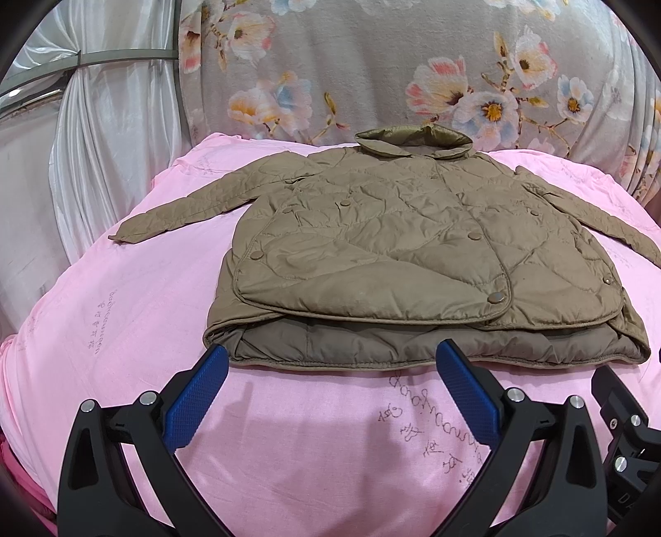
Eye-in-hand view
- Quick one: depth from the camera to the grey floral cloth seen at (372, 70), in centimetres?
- 50.7 cm.
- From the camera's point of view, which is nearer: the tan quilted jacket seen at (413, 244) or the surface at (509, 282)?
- The surface at (509, 282).
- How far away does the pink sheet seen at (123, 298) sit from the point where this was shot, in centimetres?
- 23.6 cm.
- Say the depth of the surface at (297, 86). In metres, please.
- 0.574 m.
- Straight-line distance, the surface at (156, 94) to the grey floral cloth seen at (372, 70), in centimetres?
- 59.4 cm.
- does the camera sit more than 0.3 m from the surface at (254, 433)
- No.
